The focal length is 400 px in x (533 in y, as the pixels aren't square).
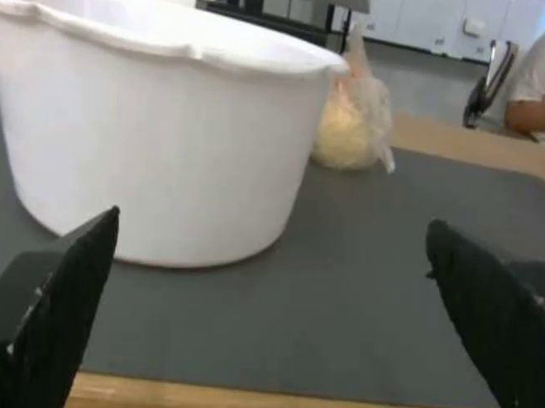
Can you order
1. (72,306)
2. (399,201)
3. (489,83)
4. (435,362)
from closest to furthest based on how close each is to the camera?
(72,306)
(435,362)
(399,201)
(489,83)

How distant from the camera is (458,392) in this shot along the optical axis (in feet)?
0.627

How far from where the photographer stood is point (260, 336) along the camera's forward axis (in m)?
0.188

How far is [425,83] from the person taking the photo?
3144 mm

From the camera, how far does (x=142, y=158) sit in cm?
17.3

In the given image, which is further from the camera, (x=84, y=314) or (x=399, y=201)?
(x=399, y=201)

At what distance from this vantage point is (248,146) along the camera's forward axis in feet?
0.623

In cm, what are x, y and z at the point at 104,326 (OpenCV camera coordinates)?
(-7.3, 4.0, 16.7)

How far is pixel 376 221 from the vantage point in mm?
328

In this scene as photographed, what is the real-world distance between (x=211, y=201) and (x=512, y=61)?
2284 mm

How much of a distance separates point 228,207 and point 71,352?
116 mm

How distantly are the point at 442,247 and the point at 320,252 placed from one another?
153 millimetres

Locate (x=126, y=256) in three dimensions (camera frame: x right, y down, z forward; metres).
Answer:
(-0.074, 0.020, 0.197)

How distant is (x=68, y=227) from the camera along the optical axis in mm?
194

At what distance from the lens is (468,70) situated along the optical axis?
3164 mm

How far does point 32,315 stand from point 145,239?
11.8cm

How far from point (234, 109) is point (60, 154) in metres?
0.080

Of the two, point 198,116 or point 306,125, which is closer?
point 198,116

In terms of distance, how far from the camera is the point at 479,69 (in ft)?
10.406

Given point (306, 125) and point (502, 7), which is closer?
point (306, 125)

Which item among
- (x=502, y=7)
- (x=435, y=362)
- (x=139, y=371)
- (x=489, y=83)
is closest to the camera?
(x=139, y=371)

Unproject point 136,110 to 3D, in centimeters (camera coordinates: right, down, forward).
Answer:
(-5.6, -2.9, 16.3)

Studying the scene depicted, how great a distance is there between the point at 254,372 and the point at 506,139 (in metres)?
0.843
